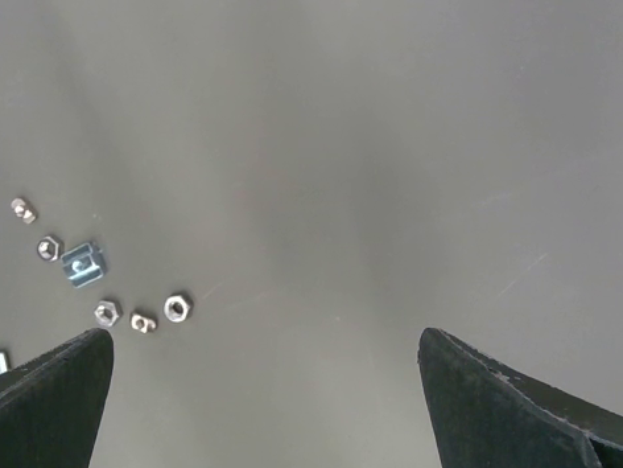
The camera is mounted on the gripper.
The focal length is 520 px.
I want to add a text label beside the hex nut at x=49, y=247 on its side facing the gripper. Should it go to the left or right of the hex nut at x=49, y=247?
right
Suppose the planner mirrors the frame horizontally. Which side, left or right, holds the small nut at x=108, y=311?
right
